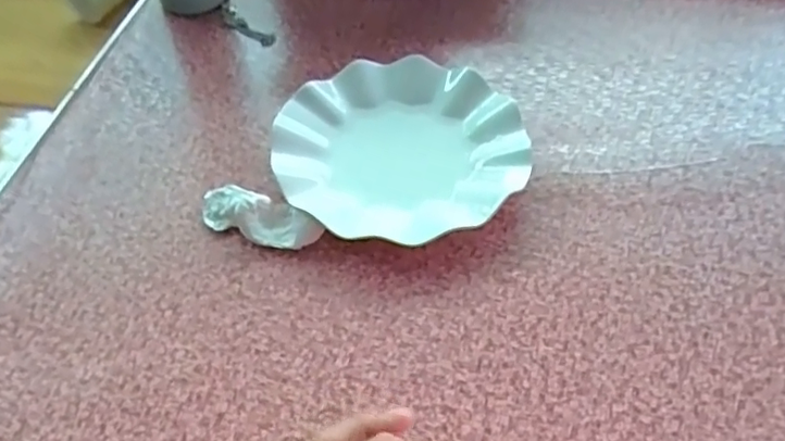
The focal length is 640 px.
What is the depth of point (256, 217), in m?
0.430
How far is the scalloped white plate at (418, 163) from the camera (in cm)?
48.3
